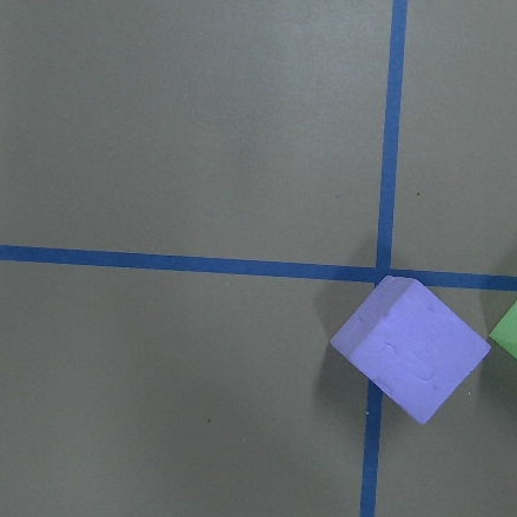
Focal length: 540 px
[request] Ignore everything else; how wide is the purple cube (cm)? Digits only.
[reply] 7.4
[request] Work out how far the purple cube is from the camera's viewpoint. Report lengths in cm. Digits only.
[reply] 30.8
